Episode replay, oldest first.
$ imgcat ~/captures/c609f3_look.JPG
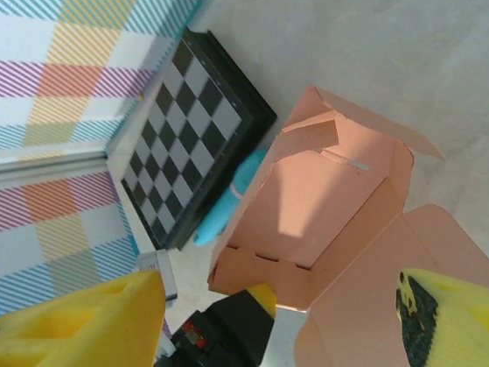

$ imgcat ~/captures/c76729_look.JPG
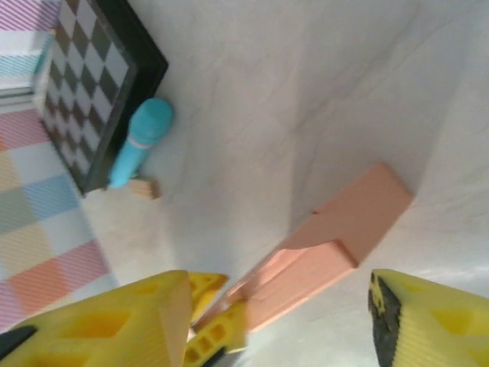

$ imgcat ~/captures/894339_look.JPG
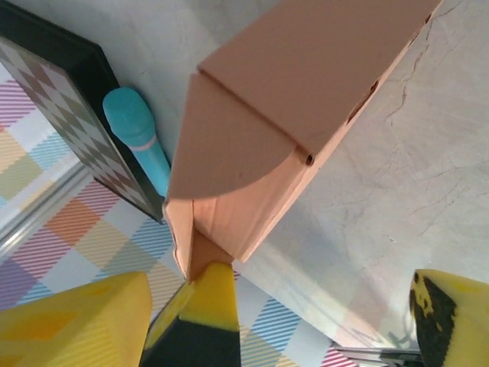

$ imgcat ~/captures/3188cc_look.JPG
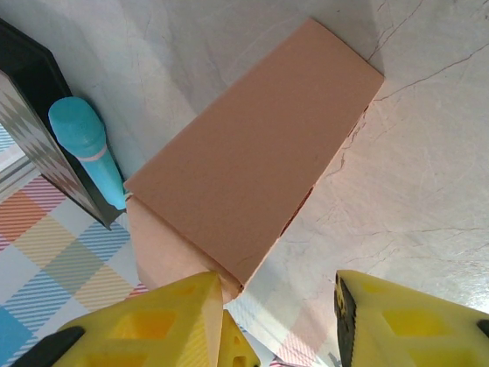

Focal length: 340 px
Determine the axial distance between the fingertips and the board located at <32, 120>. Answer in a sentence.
The board located at <32, 120> lies ahead of the gripper tips, along the gripper axis, by 28.5 cm.
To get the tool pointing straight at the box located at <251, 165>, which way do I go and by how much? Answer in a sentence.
You point straight at the box located at <251, 165> after moving 0.8 cm left and 2.5 cm up.
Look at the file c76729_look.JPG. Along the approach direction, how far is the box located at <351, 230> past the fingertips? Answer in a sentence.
Counting only the direction the gripper points, the box located at <351, 230> is ahead of the jaw tips by 10.3 cm.
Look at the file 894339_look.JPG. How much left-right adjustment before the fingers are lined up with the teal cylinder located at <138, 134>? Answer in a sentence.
The left-right offset of the teal cylinder located at <138, 134> with respect to the end effector is 14.9 cm left.
